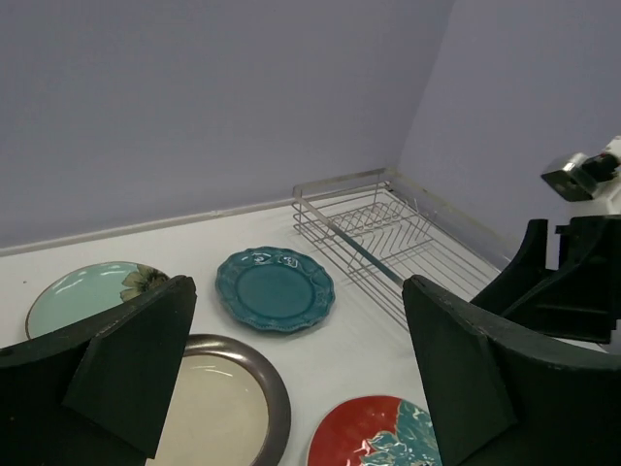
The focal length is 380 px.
Judging by the picture, is the red plate near (370, 431) right of the gripper or left of it? -> right
The teal flower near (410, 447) left or right of gripper? -> right
